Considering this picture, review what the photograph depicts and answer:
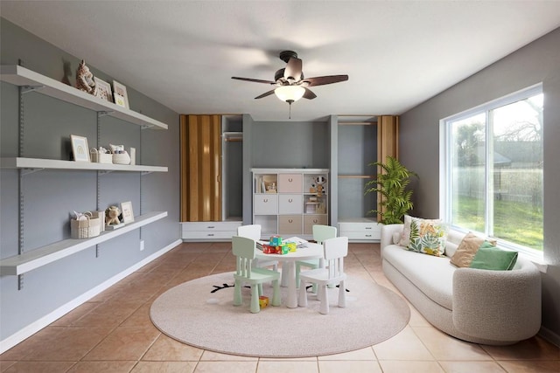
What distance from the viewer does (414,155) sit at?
5332mm

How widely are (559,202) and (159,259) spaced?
4.87m

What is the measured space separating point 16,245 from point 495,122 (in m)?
4.68

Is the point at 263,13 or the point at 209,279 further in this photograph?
the point at 209,279

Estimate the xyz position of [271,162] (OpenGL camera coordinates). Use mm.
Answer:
(-178, 526, -6602)

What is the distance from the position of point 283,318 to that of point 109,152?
2.52m

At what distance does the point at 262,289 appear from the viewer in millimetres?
3561

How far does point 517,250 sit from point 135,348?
3.53 m

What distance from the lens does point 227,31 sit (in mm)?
2521

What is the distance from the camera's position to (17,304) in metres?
2.41

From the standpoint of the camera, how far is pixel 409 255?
3645 millimetres

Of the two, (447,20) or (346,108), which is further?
(346,108)

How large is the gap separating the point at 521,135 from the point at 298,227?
3942 mm

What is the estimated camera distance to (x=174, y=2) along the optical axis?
83.5 inches

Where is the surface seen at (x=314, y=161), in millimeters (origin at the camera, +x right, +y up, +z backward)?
(741, 544, -6594)

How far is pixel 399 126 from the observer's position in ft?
19.5

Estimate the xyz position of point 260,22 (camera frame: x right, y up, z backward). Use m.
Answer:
(-0.15, 1.27, -2.37)

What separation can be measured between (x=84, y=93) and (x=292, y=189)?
4.02m

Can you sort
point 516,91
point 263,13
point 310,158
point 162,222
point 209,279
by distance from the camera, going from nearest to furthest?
point 263,13 < point 516,91 < point 209,279 < point 162,222 < point 310,158

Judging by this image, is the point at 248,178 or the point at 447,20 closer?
the point at 447,20

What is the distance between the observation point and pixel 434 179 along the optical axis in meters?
4.64

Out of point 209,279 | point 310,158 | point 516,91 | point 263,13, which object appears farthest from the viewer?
point 310,158

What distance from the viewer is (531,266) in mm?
2391
